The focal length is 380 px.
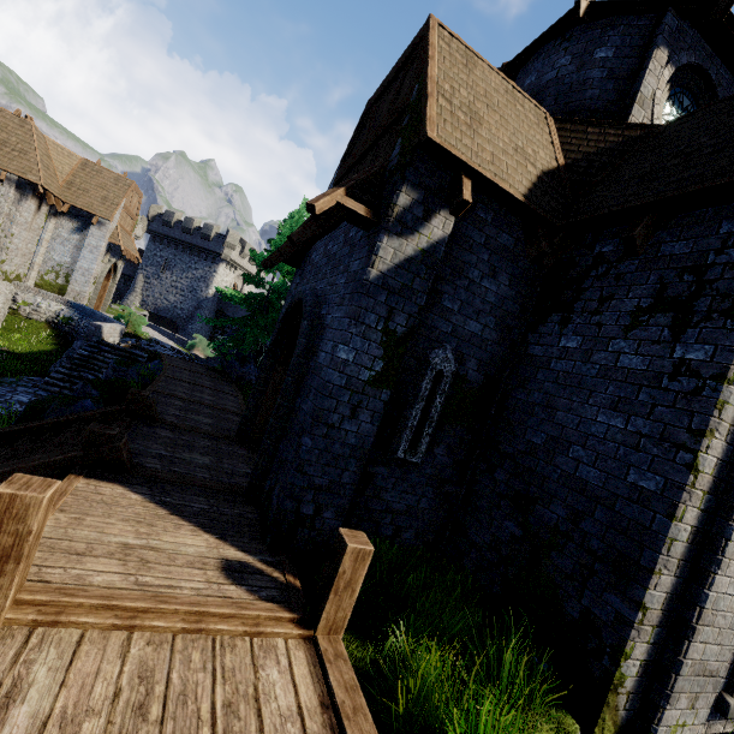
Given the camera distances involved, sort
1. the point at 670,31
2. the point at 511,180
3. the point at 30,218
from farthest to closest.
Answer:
the point at 30,218 > the point at 670,31 > the point at 511,180

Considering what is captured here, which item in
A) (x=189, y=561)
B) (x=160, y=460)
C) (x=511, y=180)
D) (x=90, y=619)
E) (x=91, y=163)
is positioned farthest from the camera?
(x=91, y=163)

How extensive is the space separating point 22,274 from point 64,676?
27.4 metres

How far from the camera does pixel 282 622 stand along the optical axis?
4052 mm

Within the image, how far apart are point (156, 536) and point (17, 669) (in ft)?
6.17

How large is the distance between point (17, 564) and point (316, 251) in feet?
26.0

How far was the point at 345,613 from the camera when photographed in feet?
13.6

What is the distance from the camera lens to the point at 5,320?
20794 mm

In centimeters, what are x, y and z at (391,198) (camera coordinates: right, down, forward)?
(34, -234, 539)

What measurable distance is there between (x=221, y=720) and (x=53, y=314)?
25617mm

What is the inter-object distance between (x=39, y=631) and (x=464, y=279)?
246 inches

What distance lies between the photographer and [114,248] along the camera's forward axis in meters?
26.4

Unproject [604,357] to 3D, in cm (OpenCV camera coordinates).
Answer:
(317, -13, 510)

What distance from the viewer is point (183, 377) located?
14.9 m

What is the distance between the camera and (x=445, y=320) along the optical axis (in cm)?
604

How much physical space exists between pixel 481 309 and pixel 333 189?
2.93m

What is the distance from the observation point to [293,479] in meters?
5.28

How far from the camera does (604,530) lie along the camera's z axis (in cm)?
439

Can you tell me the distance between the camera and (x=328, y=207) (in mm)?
5084

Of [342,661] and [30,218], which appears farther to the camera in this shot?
[30,218]

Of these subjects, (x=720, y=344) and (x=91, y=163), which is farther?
(x=91, y=163)

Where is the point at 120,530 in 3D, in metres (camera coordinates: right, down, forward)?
(-2.90, 1.93, 4.52)

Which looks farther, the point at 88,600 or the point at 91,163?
the point at 91,163
